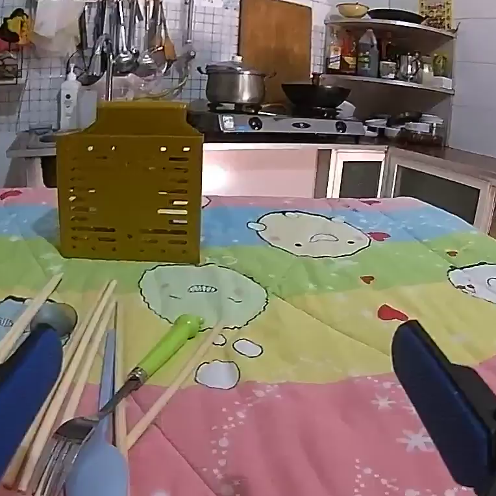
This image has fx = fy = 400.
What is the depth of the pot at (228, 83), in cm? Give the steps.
Physical size ≈ 23.5 cm
Edge pixels: (206, 83), (265, 86)
Size in pixels = sqrt((265 - 206)^2 + (86 - 83)^2) = 59 px
Distance from the camera = focal length * physical size / size in pixels = 400 * 23.5 / 59 = 159.3 cm
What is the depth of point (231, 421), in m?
0.200
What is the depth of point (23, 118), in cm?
154.5
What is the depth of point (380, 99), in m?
2.209
